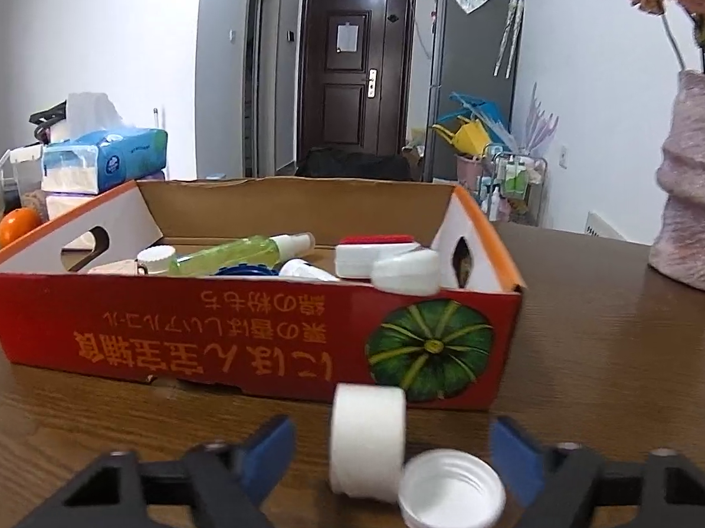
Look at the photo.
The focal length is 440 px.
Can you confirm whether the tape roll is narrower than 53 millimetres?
yep
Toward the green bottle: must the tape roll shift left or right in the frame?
left
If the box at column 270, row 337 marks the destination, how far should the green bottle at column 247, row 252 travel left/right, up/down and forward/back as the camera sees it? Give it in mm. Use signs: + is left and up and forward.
(-57, -61, -127)
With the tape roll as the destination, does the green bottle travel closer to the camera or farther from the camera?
closer
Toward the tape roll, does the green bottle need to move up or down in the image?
down
